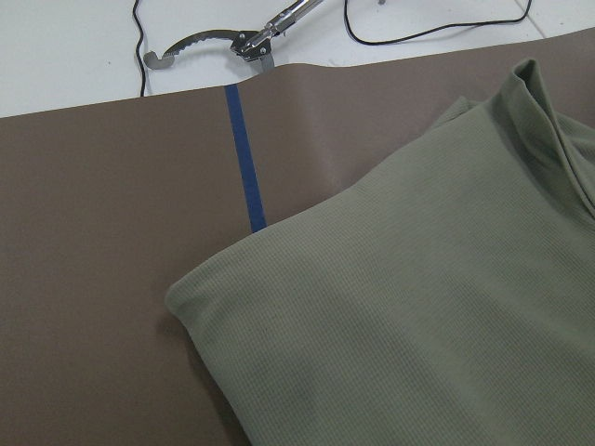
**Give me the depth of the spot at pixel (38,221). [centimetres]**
28.3cm

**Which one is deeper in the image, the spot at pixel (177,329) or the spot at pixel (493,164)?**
The spot at pixel (493,164)

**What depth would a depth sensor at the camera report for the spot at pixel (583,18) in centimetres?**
56.8cm

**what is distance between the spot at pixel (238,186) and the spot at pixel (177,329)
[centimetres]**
10.4cm

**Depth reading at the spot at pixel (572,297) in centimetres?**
25.8cm

